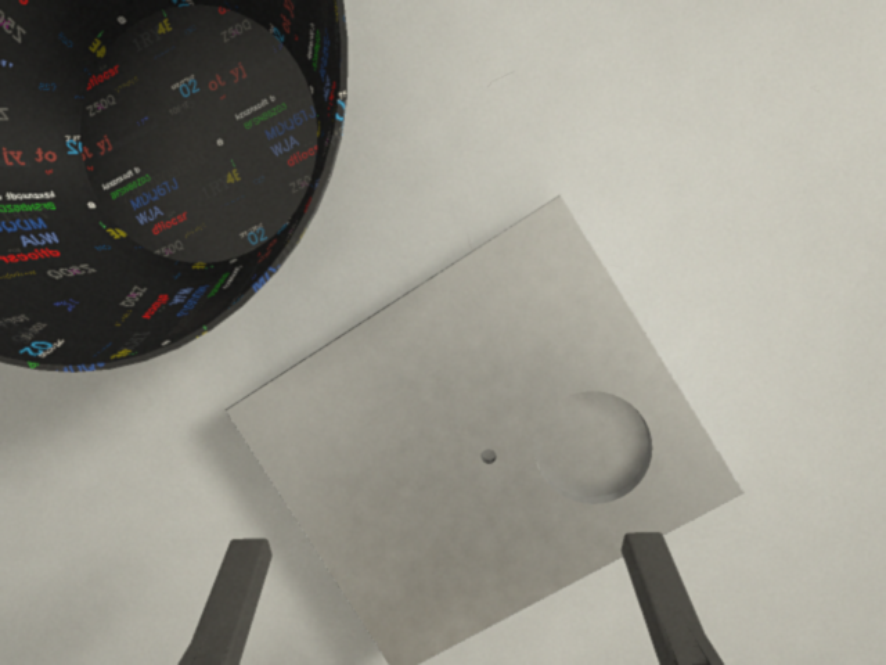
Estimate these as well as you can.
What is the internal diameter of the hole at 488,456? roughly 0.5cm
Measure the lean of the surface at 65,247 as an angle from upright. roughly 25°
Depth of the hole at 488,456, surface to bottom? roughly 0.4cm
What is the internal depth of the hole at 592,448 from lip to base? roughly 0.5cm
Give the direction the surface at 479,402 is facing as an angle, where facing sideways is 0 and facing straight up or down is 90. roughly 90°
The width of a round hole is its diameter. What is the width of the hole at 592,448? roughly 3.5cm
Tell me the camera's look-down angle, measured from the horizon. roughly 82°
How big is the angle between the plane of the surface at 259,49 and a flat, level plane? roughly 0°
